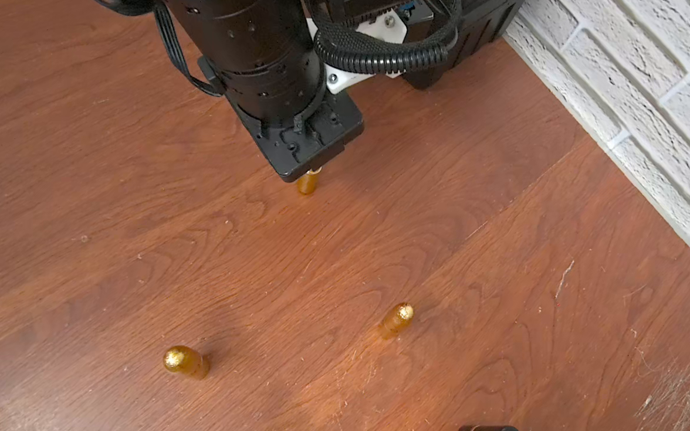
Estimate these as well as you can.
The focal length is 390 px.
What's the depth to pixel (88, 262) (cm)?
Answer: 35.8
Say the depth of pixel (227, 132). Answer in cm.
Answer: 42.2
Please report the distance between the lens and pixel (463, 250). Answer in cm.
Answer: 40.1
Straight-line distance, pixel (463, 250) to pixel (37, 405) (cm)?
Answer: 36.5
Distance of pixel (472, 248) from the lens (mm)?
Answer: 402
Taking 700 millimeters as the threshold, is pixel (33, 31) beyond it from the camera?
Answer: no
